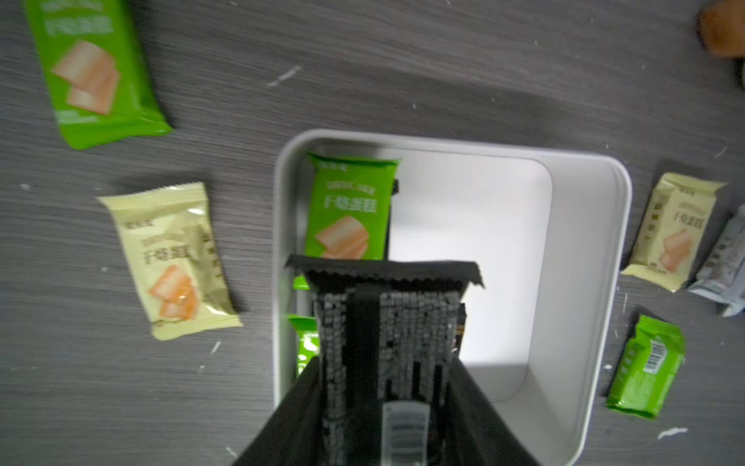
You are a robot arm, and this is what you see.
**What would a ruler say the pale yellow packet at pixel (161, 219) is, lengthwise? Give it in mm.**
86 mm

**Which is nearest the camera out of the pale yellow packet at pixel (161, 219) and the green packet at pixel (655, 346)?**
The pale yellow packet

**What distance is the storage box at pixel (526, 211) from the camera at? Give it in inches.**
7.5 in

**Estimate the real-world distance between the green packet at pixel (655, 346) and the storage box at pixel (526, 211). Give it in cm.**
15.8 cm

